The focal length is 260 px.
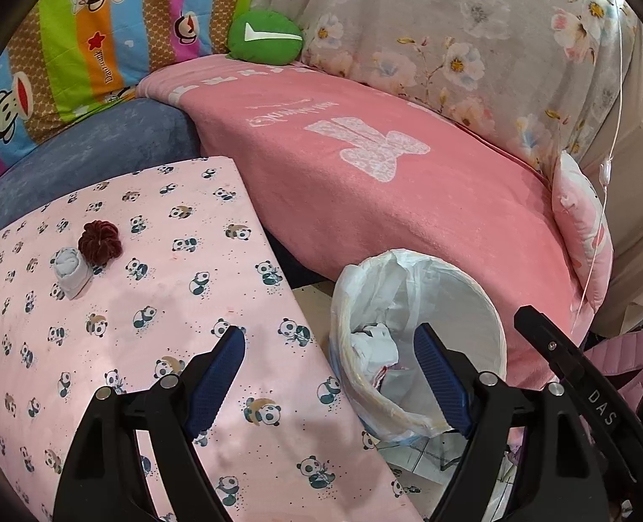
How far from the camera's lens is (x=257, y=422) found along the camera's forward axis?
20.0cm

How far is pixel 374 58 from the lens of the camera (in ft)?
2.505

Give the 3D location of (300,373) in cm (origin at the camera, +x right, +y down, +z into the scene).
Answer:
(-2.1, 11.0, 23.8)

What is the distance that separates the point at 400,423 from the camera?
208mm

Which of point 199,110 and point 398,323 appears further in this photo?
point 199,110

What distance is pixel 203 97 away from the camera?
0.534m

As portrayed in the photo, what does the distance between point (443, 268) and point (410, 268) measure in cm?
5.9

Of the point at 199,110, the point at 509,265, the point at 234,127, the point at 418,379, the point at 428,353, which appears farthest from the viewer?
the point at 199,110

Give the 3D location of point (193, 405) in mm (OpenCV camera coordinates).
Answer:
(-42, 47, 68)

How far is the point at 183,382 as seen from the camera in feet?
0.243

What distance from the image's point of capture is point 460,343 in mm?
369

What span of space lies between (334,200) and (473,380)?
384 millimetres

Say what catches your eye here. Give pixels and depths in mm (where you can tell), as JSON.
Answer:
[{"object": "small white wad", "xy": [70, 271]}, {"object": "trash bin", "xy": [485, 332], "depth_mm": 322}, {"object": "pink blanket", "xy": [366, 179], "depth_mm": 400}, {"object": "dark red scrunchie", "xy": [99, 241]}]

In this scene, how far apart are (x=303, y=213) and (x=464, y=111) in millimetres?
728

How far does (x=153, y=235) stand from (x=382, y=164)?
39.0 centimetres

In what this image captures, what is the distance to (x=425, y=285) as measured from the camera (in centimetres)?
38.1

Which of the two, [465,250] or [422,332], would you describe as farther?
[465,250]

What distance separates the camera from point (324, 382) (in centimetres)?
23.6
